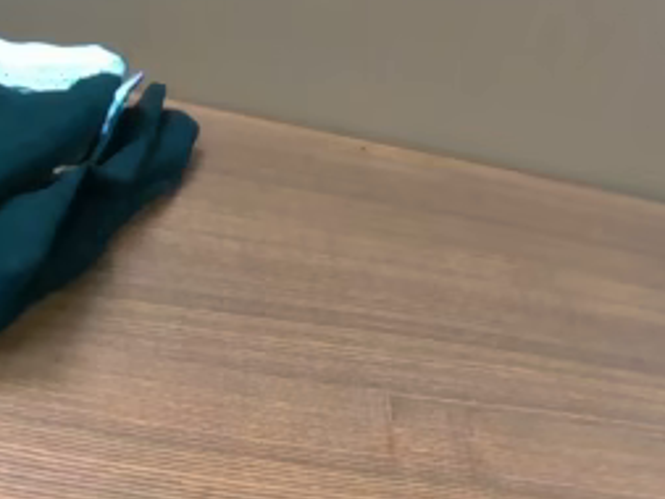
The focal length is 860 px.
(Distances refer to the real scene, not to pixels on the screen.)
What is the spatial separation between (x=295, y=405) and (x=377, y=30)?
0.307 meters

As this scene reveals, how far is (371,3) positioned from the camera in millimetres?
572

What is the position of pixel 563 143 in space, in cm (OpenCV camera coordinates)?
(17.4, -8.0, 63.6)

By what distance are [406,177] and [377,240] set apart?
0.309ft

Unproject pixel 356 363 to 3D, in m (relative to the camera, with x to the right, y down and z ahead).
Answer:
(0.011, 0.054, 0.406)

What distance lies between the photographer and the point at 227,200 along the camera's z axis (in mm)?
509

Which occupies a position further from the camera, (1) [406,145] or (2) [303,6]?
(1) [406,145]

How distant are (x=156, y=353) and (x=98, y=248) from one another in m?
0.076

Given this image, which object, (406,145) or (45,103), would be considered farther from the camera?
(406,145)

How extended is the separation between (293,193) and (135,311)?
0.163 m

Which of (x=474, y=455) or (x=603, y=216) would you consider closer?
(x=474, y=455)

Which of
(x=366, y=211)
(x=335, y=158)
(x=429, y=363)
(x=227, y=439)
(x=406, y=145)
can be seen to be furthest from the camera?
(x=406, y=145)

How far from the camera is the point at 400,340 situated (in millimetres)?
431

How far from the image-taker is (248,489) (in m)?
0.327

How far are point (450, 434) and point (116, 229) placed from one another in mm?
203

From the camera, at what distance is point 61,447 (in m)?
0.322

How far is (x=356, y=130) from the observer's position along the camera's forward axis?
0.626 m

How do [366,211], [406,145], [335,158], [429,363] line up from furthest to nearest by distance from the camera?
[406,145], [335,158], [366,211], [429,363]

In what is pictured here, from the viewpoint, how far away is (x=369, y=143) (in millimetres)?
628

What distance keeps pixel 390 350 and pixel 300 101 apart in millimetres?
252

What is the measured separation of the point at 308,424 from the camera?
0.364 metres

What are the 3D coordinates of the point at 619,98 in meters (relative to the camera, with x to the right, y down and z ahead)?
(0.210, -0.111, 0.617)

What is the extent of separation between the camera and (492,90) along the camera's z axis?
0.611 metres
